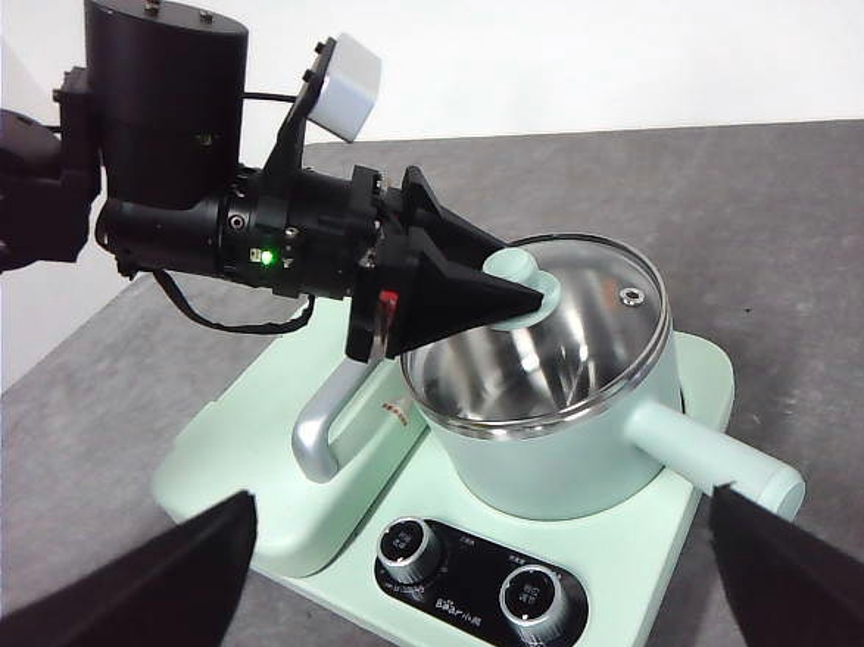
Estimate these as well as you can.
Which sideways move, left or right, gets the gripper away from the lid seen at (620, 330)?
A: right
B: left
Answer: B: left
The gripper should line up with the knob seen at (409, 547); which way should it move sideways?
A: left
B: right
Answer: A: left
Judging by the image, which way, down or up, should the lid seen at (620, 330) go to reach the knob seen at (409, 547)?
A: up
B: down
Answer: B: down
